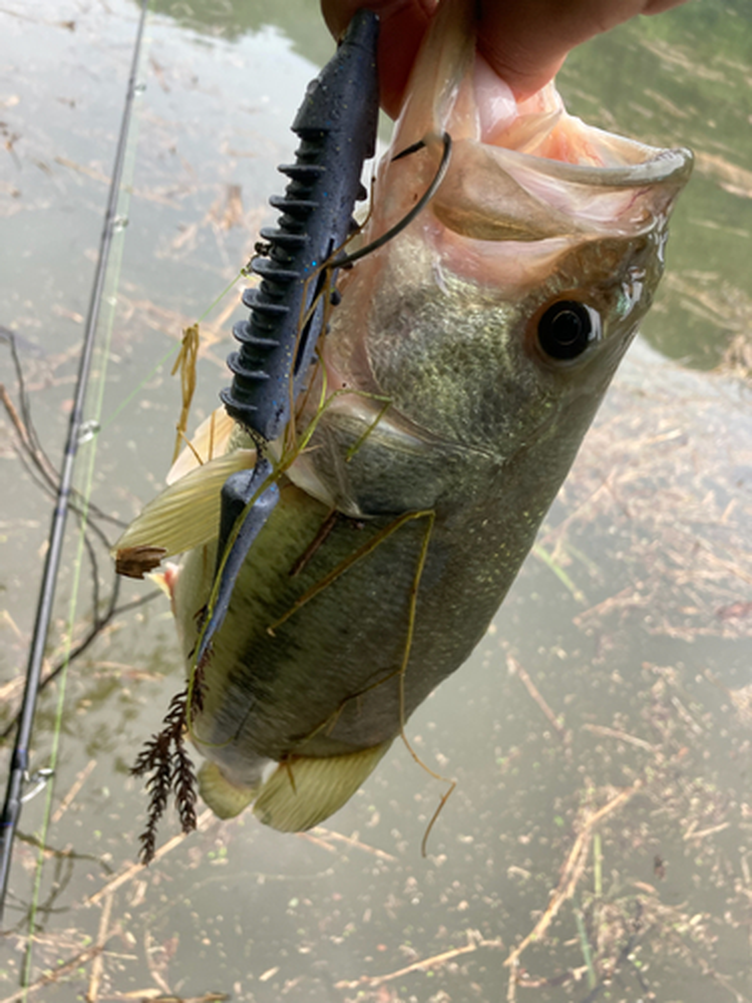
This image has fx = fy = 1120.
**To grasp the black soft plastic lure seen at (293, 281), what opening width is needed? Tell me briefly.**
Probably around 1.5 cm.

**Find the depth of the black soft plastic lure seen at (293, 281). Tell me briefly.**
Maybe 20.2 cm.

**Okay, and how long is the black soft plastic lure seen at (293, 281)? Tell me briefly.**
Best guess, 12.0 cm.

